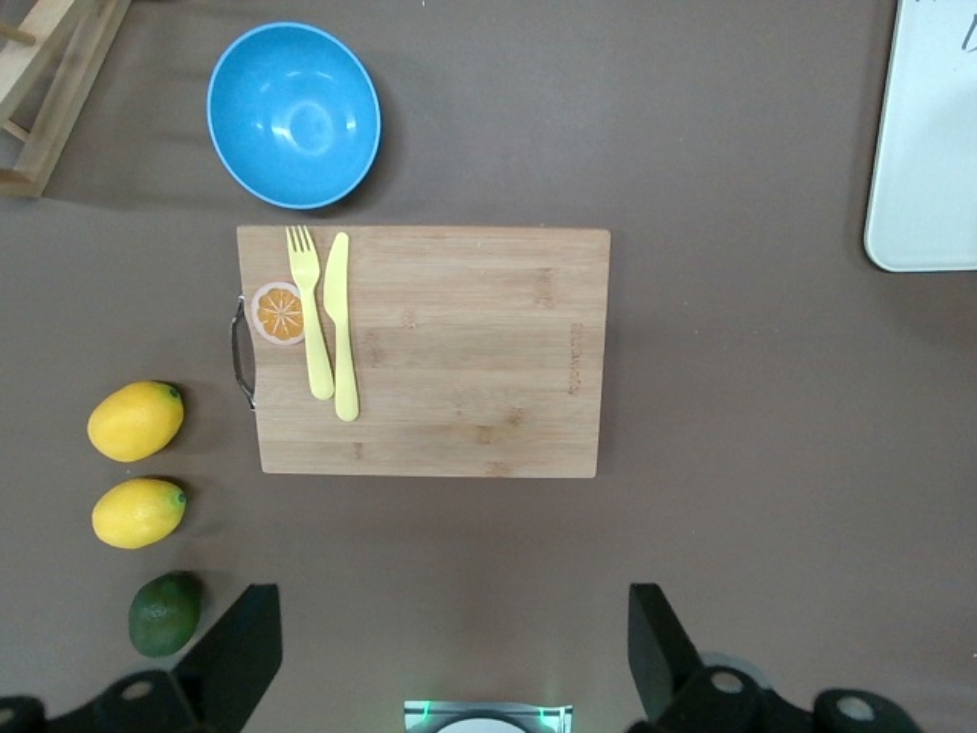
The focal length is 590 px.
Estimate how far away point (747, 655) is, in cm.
64.8
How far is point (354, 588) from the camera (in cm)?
62.6
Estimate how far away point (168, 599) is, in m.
0.581
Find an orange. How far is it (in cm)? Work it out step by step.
Pixel: (277, 304)
Edge pixels: (277, 281), (277, 344)
Span in the image = 344 - 281 = 63 px
Physical span ≈ 5.7 cm
Depth = focal length × physical span / span in the image = 590 × 5.7 / 63 = 53.4 cm
